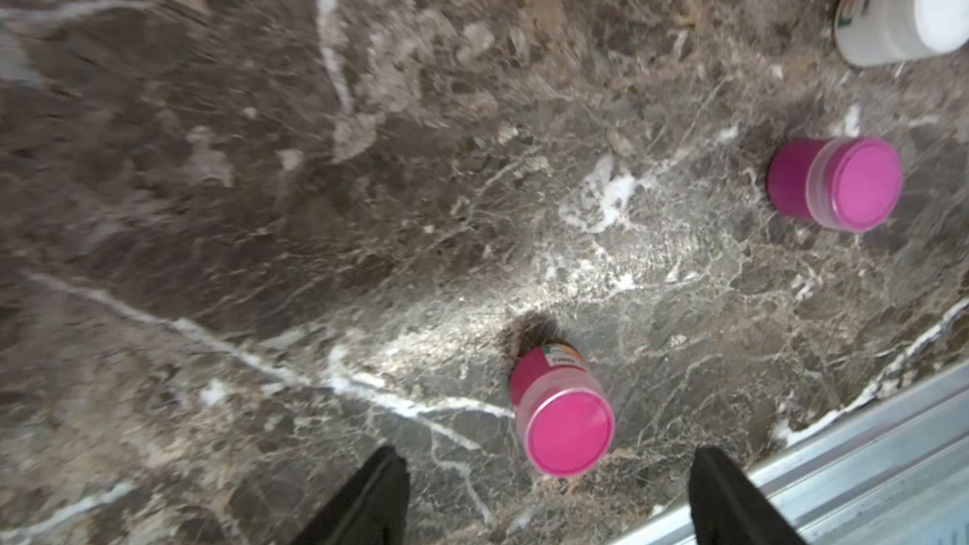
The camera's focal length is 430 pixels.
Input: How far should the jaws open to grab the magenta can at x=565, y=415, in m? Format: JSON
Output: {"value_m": 0.032}
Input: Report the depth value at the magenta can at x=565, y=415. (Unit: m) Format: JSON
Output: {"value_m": 0.145}
